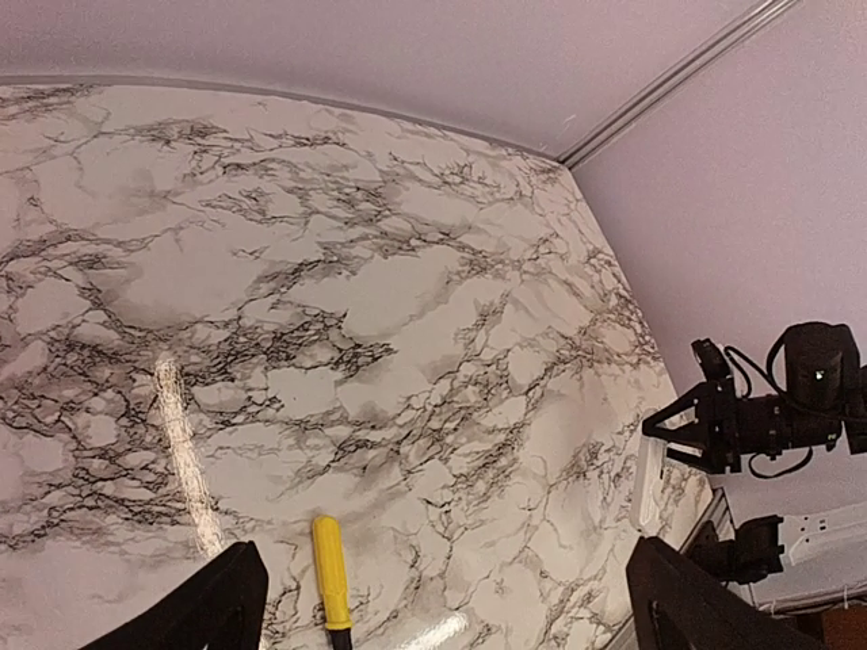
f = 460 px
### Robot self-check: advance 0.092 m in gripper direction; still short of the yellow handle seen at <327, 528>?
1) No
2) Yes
2) Yes

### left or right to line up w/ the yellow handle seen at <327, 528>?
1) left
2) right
1) left

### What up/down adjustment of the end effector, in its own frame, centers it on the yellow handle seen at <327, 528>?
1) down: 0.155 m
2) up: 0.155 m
1) down: 0.155 m

